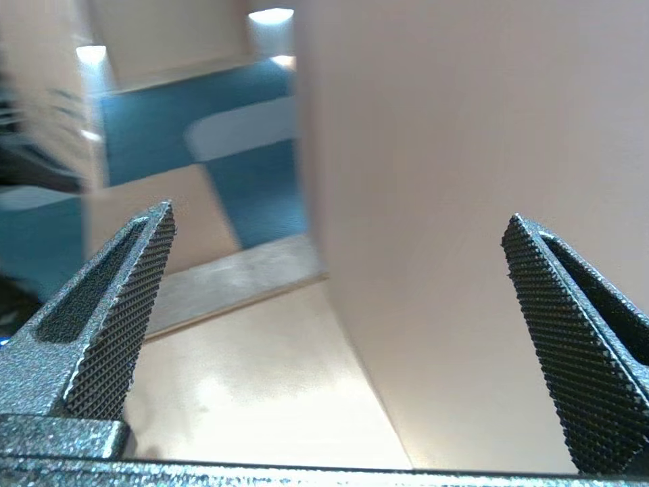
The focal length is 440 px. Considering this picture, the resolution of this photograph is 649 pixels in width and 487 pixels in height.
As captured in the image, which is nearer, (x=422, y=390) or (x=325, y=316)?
(x=422, y=390)

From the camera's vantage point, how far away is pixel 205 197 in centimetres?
181.1

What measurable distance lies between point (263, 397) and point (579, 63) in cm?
105.0

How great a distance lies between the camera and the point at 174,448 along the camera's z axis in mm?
1085

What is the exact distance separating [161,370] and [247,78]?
191.9cm

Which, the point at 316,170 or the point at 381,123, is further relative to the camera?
the point at 316,170

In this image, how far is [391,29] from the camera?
0.556 meters

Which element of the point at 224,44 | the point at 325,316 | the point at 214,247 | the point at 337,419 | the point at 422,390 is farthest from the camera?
the point at 224,44

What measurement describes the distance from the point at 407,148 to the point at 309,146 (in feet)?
2.153

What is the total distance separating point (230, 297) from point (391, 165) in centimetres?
89.5

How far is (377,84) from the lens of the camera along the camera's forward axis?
0.640 meters

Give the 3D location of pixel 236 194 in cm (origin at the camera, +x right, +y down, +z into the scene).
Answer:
(-37.5, -20.6, 180.0)

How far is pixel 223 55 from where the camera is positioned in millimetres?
2777

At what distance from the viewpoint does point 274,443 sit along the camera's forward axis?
3.469 ft

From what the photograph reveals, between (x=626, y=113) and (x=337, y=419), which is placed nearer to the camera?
(x=626, y=113)

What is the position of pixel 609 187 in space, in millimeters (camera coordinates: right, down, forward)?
(202, -40, 321)

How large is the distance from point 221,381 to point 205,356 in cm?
10.7

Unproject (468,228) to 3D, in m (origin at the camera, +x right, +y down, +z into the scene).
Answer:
(0.164, -0.017, 0.517)

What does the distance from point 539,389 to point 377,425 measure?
66.8cm

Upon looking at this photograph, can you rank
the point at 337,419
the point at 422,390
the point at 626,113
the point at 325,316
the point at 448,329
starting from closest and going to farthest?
the point at 626,113, the point at 448,329, the point at 422,390, the point at 337,419, the point at 325,316

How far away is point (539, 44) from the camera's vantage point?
34.4cm

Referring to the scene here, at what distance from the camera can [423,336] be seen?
28.73 inches

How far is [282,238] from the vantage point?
1578 millimetres
